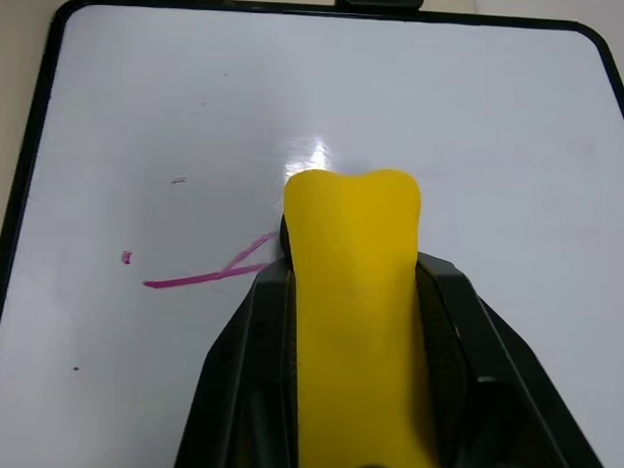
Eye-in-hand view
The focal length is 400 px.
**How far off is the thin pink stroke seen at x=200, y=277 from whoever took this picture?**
108 millimetres

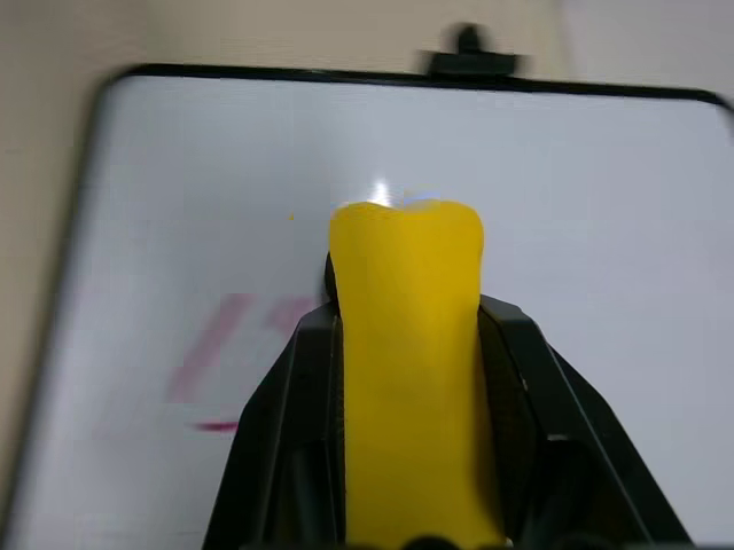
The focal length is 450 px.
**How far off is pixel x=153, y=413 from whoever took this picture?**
103 millimetres

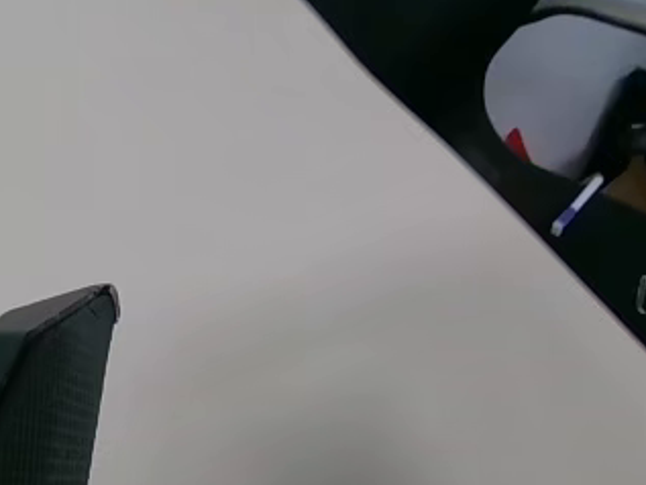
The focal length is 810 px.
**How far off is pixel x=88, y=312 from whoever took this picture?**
93 millimetres

